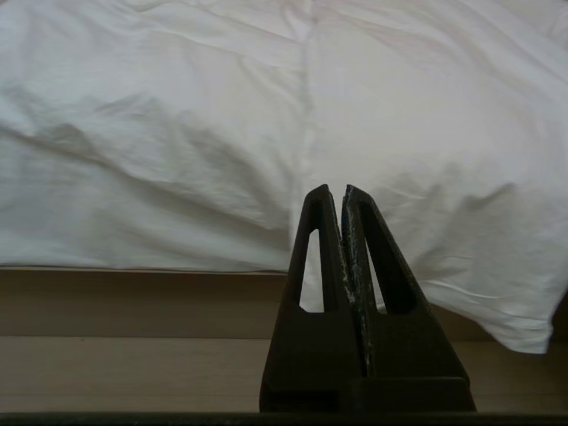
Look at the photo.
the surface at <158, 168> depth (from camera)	46.6 centimeters
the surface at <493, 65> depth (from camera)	44.5 centimeters
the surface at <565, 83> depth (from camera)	41.3 centimeters
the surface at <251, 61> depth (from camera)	48.0 centimeters
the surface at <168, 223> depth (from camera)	55.1 centimeters
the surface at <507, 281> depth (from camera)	39.9 centimeters
